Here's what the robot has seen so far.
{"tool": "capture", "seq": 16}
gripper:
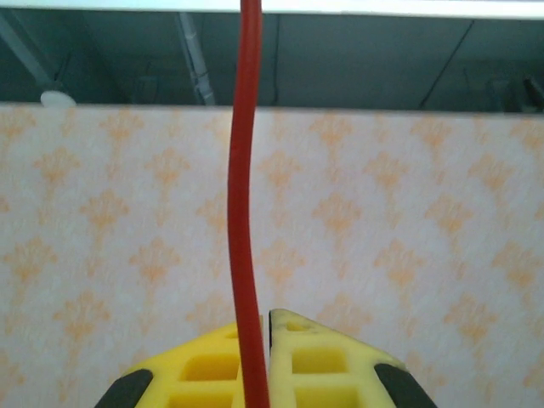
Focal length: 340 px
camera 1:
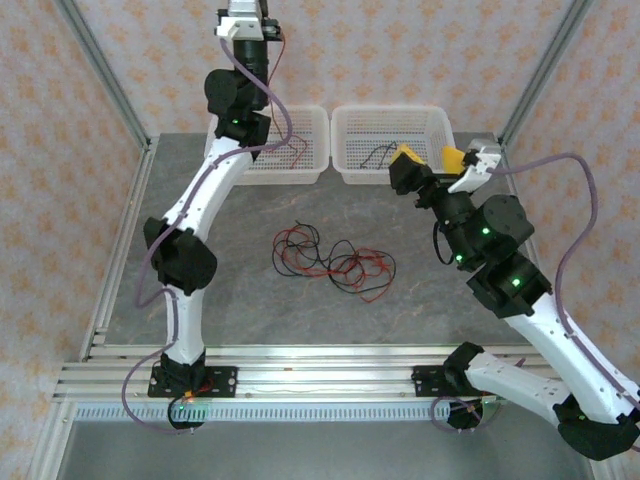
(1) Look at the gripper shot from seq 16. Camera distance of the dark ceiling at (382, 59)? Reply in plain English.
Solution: Along the camera's viewing axis, the dark ceiling at (382, 59) is 261.3 centimetres out.
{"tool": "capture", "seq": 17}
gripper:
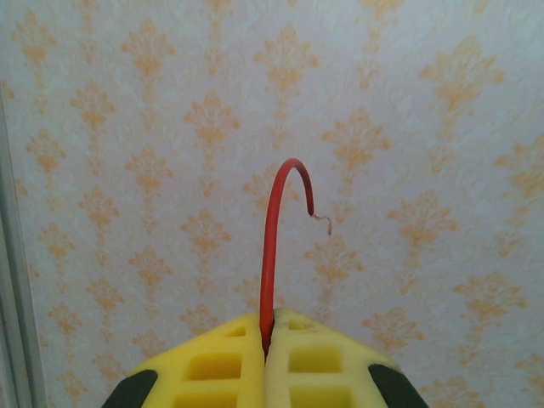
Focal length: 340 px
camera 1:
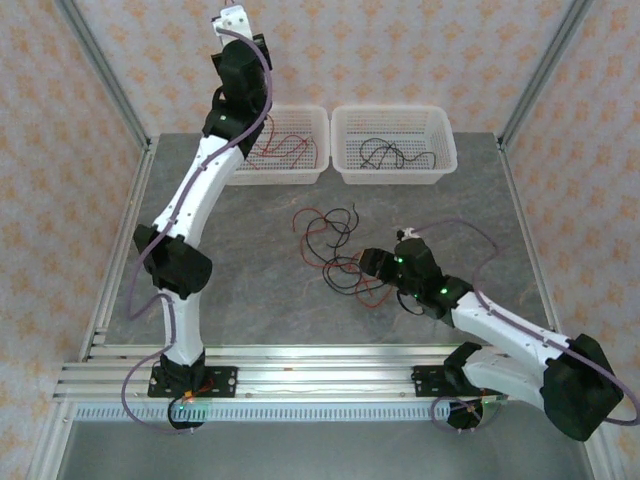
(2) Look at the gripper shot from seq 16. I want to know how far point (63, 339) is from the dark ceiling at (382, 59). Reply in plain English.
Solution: The real-world distance between point (63, 339) and the dark ceiling at (382, 59) is approximately 283.2 centimetres.
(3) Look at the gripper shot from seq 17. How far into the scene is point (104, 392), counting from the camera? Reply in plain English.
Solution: The distance from the camera to point (104, 392) is 50.5 centimetres.
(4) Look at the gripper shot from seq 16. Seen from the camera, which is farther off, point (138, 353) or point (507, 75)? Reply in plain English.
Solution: As for point (138, 353) and point (507, 75), the farther away is point (507, 75).
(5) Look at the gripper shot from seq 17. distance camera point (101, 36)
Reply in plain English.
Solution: The distance between the lens and point (101, 36) is 34.1 centimetres.
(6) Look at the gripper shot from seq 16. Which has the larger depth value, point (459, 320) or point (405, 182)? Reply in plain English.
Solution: For point (459, 320) versus point (405, 182), the deeper object is point (405, 182).
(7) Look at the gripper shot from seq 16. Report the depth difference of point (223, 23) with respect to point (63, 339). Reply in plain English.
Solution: Seen from the camera, point (223, 23) lies further off than point (63, 339) by about 201.2 centimetres.
